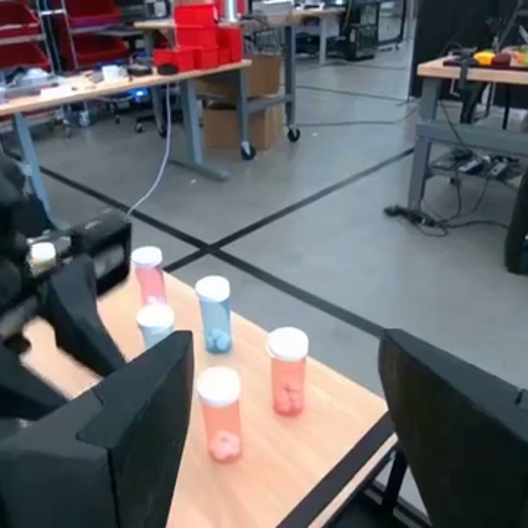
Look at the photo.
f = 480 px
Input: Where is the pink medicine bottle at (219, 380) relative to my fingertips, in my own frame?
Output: The pink medicine bottle at (219, 380) is 2.3 centimeters to the left, 10.7 centimeters down and 14.4 centimeters forward.
